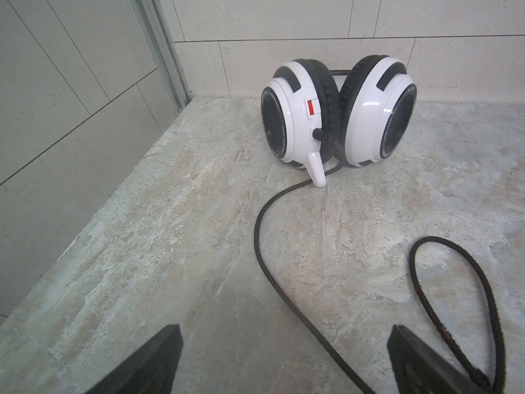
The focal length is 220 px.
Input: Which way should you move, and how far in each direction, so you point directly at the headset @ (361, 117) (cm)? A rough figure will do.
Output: Correction is 7 cm right and 7 cm up.
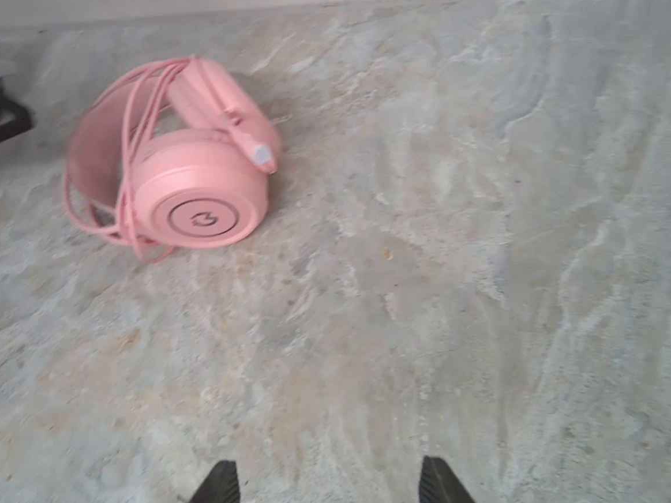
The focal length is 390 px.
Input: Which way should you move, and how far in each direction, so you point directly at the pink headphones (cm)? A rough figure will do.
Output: Correction is 10 cm left and 1 cm up.
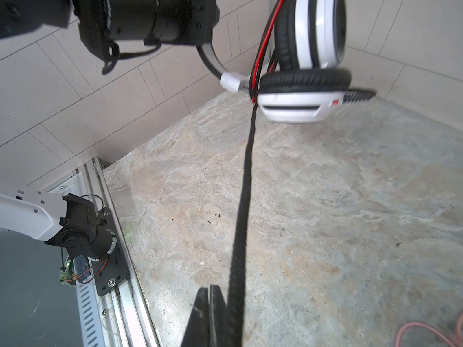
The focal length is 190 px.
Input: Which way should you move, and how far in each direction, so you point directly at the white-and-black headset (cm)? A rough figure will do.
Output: Correction is 11 cm right and 8 cm up.
